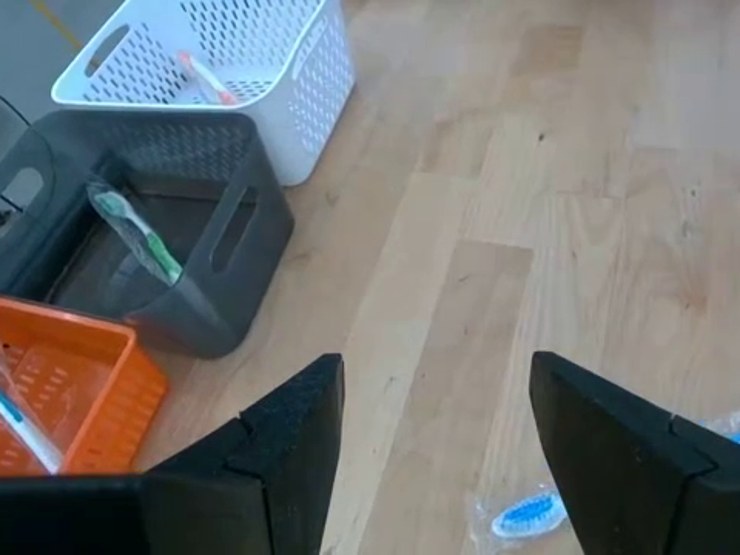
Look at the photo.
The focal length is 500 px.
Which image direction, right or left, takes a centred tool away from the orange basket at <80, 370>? Right
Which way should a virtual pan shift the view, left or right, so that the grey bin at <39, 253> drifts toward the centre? Left
